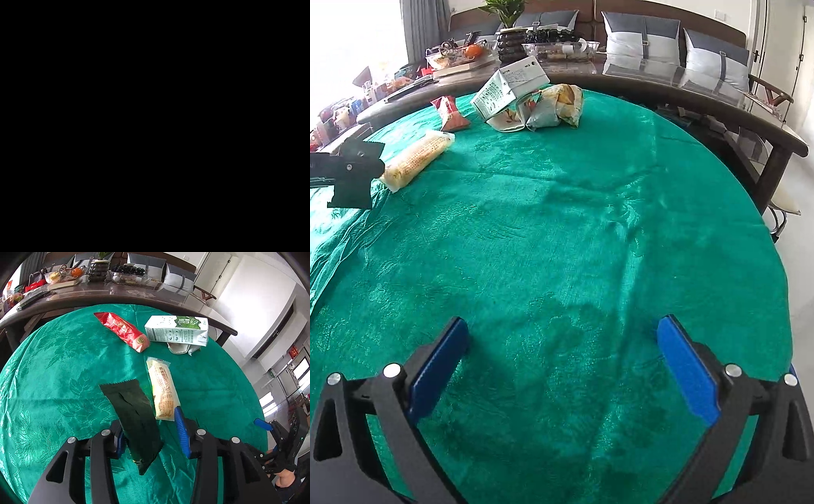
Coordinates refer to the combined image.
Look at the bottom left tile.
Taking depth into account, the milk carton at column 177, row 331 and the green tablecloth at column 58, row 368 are 208 mm apart.
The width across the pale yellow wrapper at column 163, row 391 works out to 29 mm.
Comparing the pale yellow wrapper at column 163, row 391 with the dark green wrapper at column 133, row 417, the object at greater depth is the pale yellow wrapper.
